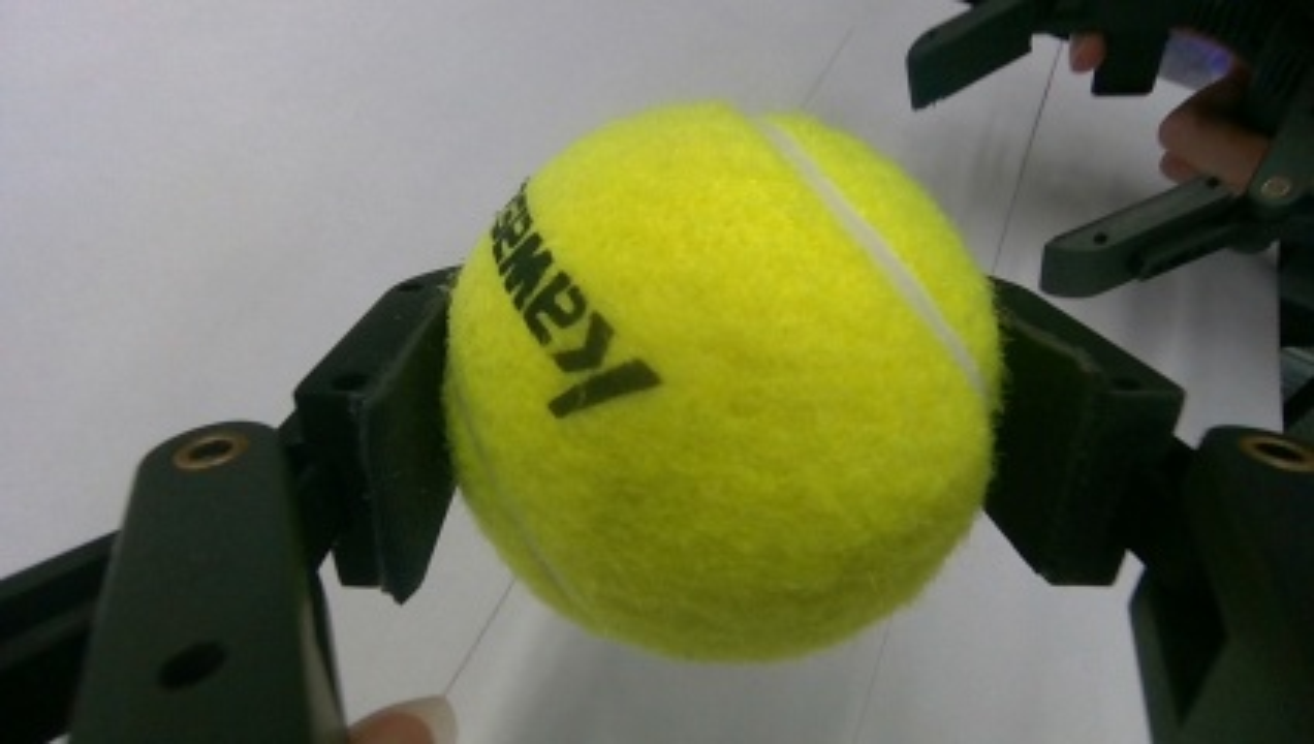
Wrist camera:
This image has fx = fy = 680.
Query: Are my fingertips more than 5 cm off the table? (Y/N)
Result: Y.
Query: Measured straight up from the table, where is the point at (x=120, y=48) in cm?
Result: Around 0.0 cm.
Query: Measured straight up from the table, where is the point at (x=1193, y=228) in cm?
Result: Around 7.4 cm.
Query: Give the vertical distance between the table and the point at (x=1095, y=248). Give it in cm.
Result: Around 6.9 cm.
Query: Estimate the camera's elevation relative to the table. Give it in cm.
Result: Around 17.4 cm.
